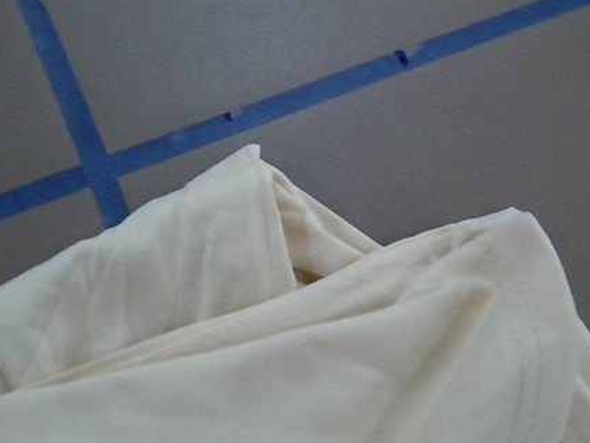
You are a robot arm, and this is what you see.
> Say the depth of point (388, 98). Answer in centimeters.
25.6 centimeters
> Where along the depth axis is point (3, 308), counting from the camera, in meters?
0.198 meters
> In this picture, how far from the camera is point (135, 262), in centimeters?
21.0 centimeters
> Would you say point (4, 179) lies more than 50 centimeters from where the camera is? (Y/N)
N
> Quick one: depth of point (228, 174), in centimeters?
22.0 centimeters
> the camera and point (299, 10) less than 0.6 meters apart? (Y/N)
Y
